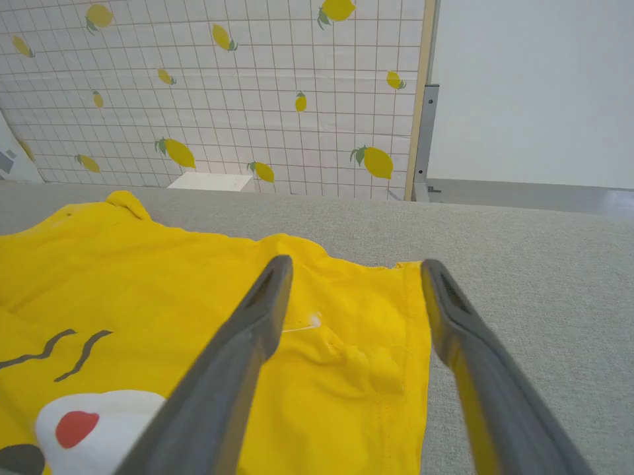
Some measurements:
Depth comparison between point (173, 74) and point (594, 411): which is farther? Use a full sentence. Of point (173, 74) and point (594, 411), the more distant from the viewpoint is point (173, 74).
How far back from the lens is point (418, 198) in millimetres? Roughly is fine. Tell me briefly. The image puts point (418, 198) at a depth of 936 millimetres.
Checking: how far is point (94, 115) from my camera right now in millimetres? Roughly is fine. Tell me briefly. Point (94, 115) appears at a camera distance of 980 millimetres.
Give me the depth of point (402, 62). Give it in millimetres. Roughly is fine. Tell me briefly. The image puts point (402, 62) at a depth of 725 millimetres.
Point (402, 62) to point (94, 115), how far in millimetres? Roughly is fine. Tell me briefly. Straight-line distance, point (402, 62) to point (94, 115): 880 millimetres.
Quick one: depth of point (244, 31) in millimetres? Roughly is fine. Tell me briefly. In camera coordinates, point (244, 31) has a depth of 761 millimetres.
Guess how far point (494, 113) is from the lens. Give it in millimetres. Roughly is fine. Use a full sentence. Relative to the camera, point (494, 113) sits at a depth of 897 millimetres.
